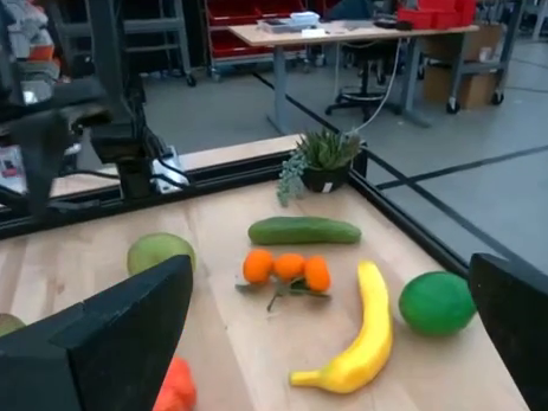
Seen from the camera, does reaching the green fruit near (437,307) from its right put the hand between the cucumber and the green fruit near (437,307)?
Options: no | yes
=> no
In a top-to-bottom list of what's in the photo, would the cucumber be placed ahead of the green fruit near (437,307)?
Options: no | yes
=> yes
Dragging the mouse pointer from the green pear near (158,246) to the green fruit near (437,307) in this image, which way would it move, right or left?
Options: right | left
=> right
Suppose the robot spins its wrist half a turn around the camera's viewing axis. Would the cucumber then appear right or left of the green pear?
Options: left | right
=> left
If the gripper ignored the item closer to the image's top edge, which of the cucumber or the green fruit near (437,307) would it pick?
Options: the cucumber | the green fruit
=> the green fruit
